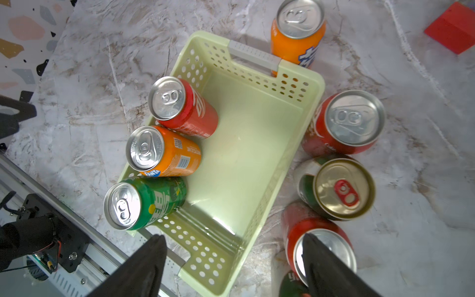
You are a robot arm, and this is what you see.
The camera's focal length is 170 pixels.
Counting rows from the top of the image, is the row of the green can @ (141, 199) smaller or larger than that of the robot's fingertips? smaller
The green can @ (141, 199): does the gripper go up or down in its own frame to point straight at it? down
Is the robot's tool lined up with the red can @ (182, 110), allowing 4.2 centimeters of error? no
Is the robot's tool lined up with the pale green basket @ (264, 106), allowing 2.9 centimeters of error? no
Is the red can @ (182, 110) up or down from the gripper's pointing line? up
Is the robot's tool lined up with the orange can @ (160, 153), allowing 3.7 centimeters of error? no
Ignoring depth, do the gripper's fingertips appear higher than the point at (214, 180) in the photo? no
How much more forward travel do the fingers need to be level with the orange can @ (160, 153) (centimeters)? 11.7 centimeters
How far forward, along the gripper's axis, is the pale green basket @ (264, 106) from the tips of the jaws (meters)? 0.237 meters
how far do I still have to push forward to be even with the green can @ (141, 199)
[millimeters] 92 millimeters
